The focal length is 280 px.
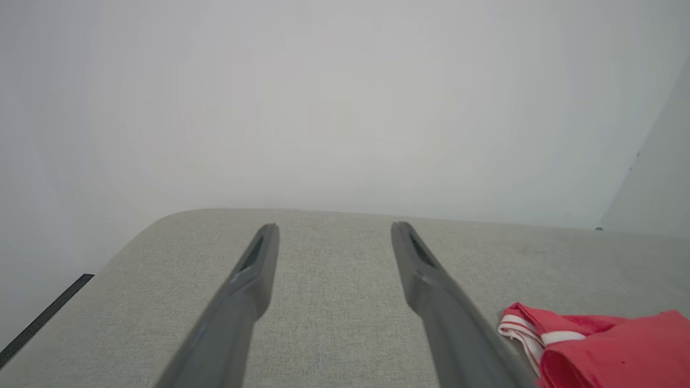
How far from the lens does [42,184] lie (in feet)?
1.917

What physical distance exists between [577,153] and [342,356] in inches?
28.04

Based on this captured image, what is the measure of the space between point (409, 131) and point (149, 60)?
0.519 meters

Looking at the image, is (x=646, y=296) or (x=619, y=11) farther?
(x=619, y=11)

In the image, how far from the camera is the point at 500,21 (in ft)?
1.651

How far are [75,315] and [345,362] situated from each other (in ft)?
0.921

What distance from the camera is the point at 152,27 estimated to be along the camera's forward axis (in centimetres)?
47.1

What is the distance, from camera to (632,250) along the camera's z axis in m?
0.439

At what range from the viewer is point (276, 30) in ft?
1.602

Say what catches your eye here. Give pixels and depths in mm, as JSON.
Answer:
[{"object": "garment", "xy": [619, 357], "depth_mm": 192}]

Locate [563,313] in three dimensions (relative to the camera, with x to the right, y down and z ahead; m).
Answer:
(0.231, 0.127, 0.300)

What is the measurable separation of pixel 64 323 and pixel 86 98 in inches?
18.27

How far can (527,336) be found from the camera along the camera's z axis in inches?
10.42

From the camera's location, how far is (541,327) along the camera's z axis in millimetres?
256

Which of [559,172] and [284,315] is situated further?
[559,172]

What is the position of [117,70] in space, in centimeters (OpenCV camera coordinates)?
(-42.9, -23.3, 49.7)

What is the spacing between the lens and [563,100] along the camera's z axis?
589 mm

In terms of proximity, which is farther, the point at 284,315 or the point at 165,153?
the point at 165,153
